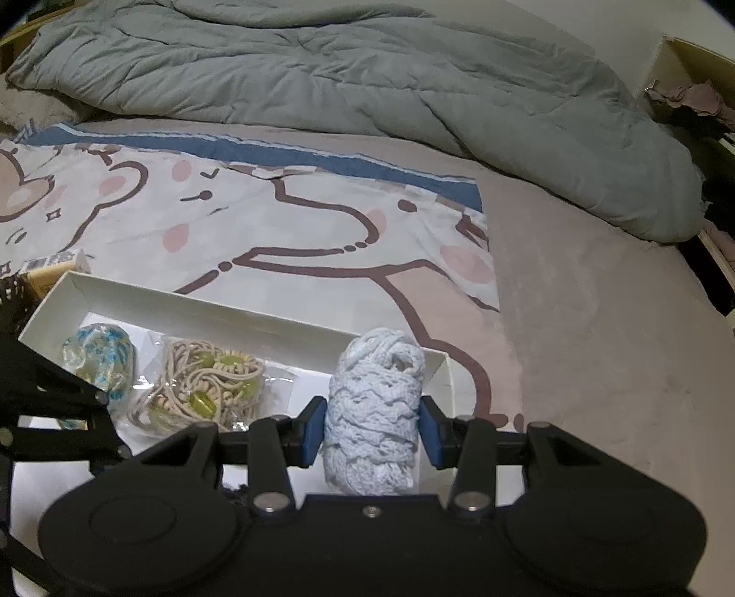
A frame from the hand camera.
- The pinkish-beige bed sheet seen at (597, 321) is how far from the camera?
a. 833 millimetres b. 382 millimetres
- b.
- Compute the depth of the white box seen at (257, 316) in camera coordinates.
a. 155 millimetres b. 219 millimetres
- b.
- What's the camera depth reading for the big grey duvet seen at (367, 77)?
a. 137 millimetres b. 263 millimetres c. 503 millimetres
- c.
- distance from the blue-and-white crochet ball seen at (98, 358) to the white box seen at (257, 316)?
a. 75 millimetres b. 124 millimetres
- b.
